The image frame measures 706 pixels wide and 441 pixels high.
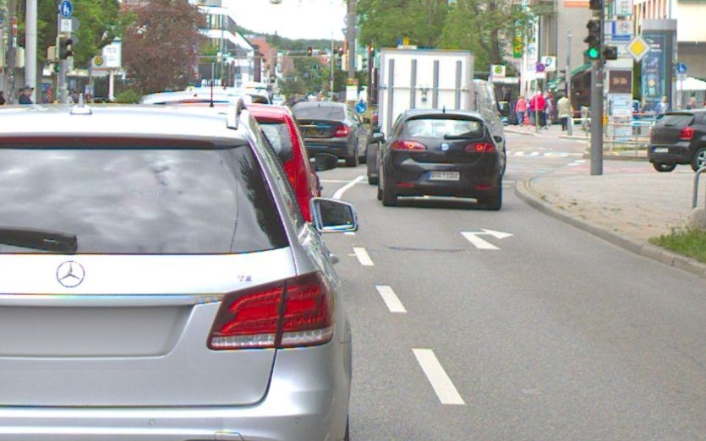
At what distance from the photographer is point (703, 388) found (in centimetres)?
1602

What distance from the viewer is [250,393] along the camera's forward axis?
8989 mm

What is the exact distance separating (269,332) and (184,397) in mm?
336

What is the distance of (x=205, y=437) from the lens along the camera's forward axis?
29.2 feet

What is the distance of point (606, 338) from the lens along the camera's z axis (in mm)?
18844

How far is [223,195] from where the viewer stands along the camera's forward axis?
900 centimetres

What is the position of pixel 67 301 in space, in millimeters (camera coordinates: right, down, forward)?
(-880, 246, 8908)

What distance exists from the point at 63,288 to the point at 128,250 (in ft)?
0.75

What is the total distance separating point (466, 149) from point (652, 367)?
80.3 feet

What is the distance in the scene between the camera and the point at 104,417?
8932mm

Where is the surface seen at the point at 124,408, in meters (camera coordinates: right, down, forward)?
(-0.70, 0.58, 8.92)

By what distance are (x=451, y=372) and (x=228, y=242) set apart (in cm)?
727

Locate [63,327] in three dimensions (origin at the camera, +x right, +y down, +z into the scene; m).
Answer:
(-0.90, 0.33, 8.98)

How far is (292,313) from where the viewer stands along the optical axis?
9.06 meters

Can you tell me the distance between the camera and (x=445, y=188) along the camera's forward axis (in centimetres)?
4159

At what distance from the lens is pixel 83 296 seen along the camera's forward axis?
8952 millimetres
